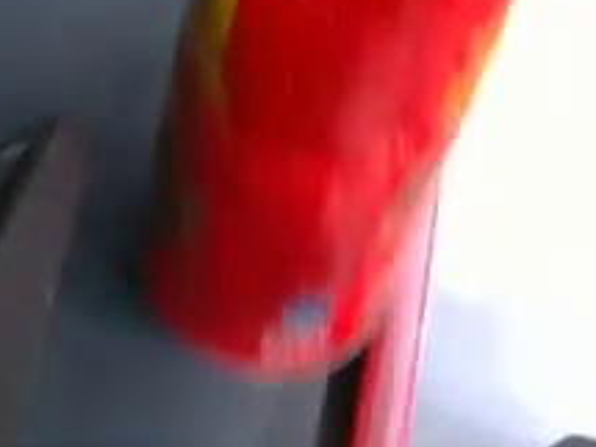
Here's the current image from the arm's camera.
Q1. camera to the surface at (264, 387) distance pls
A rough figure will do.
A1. 22 centimeters.

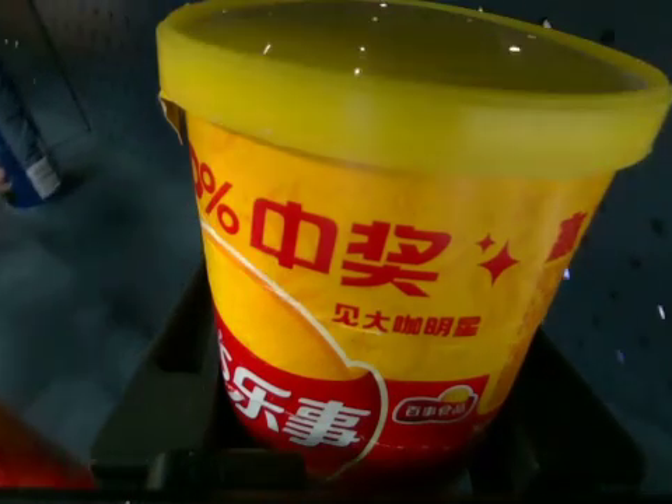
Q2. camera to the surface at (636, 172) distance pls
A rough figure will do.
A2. 22 centimeters.

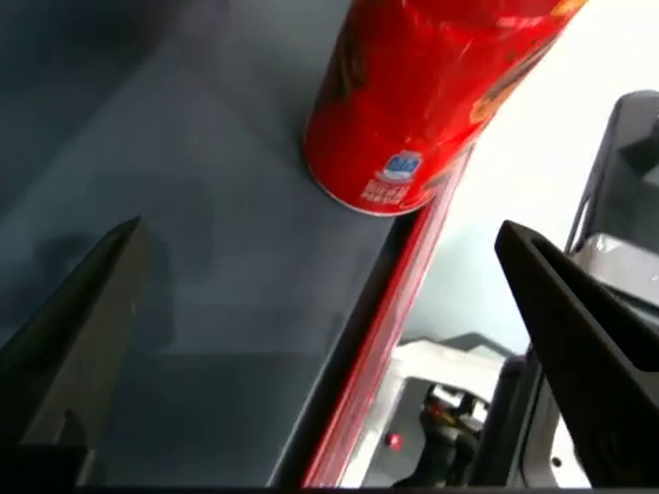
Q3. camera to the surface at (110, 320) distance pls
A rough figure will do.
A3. 10 centimeters.

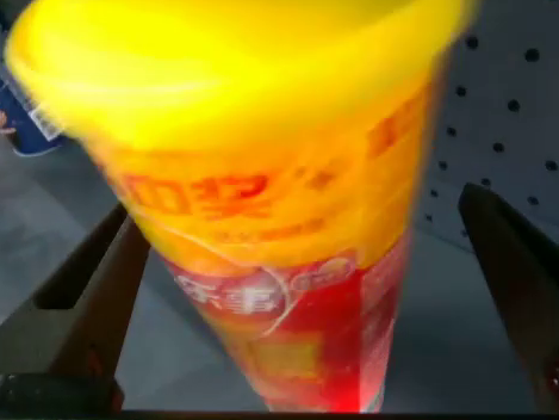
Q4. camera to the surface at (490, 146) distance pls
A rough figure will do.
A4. 21 centimeters.

